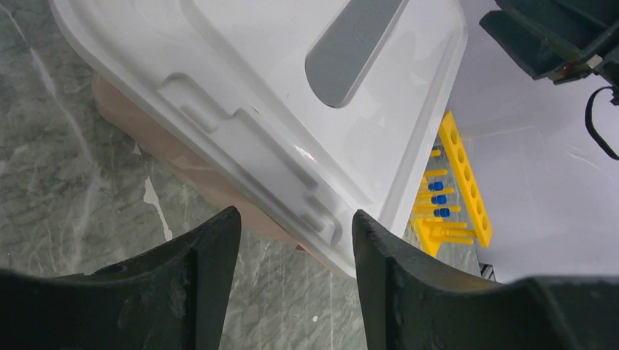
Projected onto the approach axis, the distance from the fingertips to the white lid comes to 3.6 cm.
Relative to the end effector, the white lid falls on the left.
